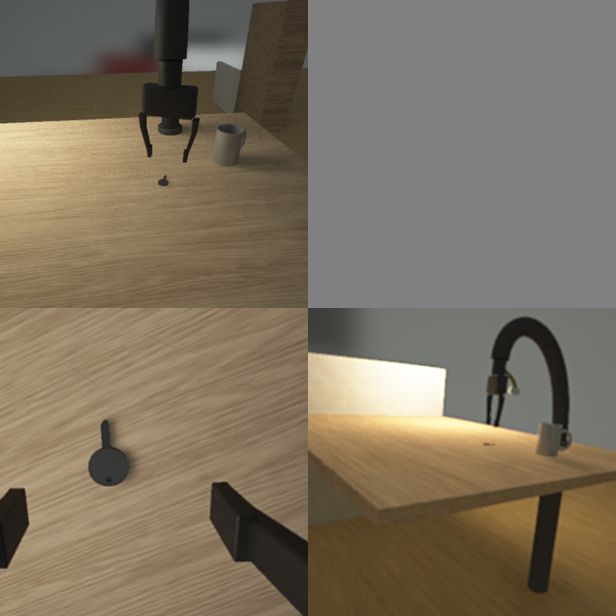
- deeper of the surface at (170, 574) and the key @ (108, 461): surface at (170, 574)
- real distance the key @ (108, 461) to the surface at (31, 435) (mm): 52
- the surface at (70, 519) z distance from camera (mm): 204
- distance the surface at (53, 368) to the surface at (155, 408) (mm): 67
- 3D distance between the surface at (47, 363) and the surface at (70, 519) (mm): 107
